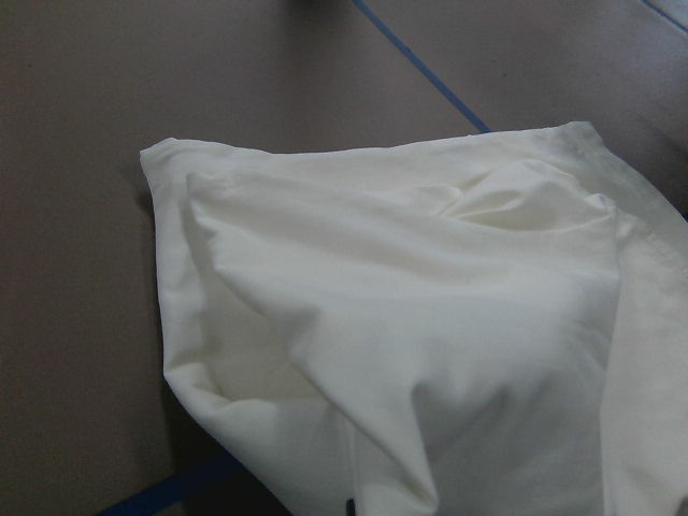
The z-distance from the camera to pixel x=553, y=225 is 0.29 m.
The range from the camera to pixel x=172, y=205 is 0.26 m.
The z-distance from the camera to pixel x=174, y=203 is 0.26 m.
Looking at pixel x=9, y=225 and pixel x=141, y=114, what sits nearer the lens is pixel x=9, y=225.
